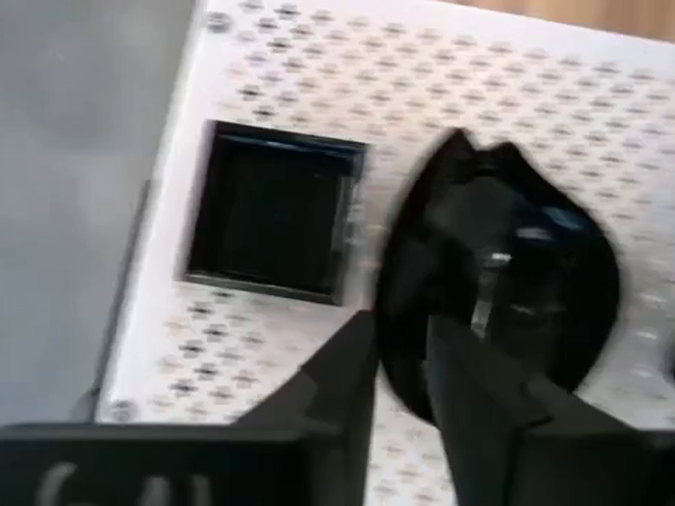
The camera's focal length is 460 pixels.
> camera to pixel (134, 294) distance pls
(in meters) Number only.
0.186
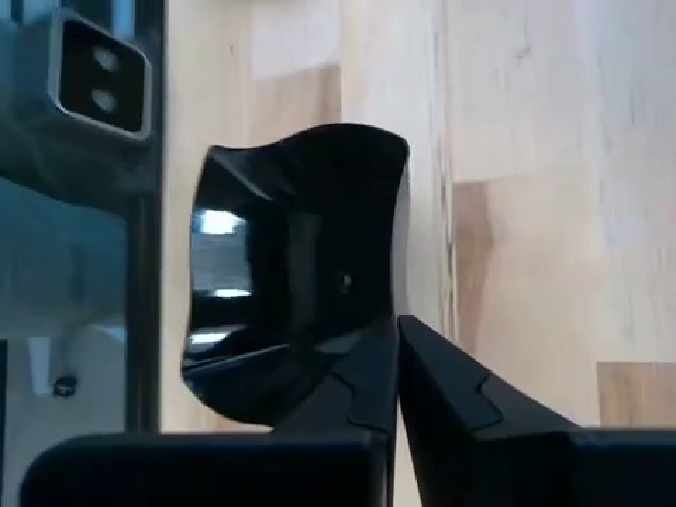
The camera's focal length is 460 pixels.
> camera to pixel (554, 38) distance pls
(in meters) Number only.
0.156
